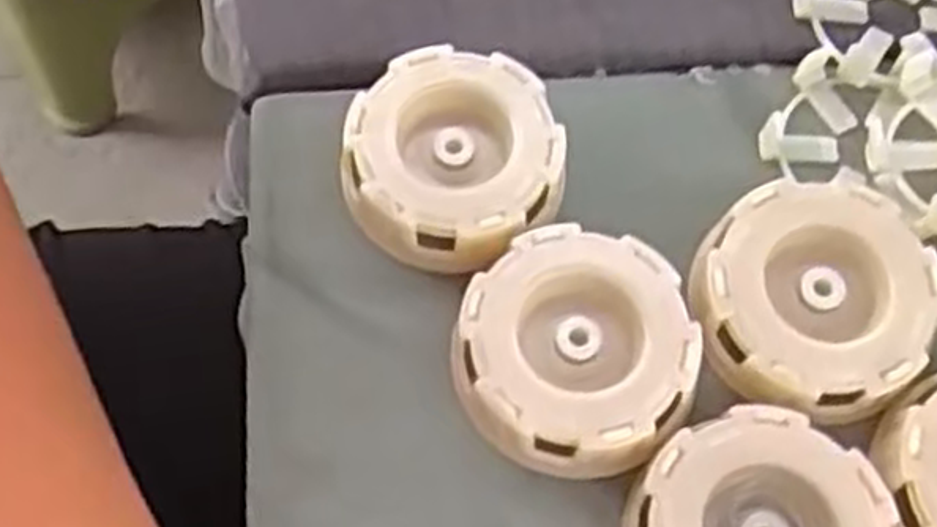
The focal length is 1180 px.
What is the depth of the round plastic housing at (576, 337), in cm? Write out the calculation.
Edge pixels: (576, 223), (576, 479)
Real size ≈ 6.6 cm
Apparent size = 479 - 223 = 256 px
Depth = focal length * real size / apparent size = 1180 * 6.6 / 256 = 30.4 cm
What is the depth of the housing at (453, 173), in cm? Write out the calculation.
Edge pixels: (446, 44), (446, 275)
Real size ≈ 6.4 cm
Apparent size = 275 - 44 = 231 px
Depth = focal length * real size / apparent size = 1180 * 6.4 / 231 = 32.7 cm
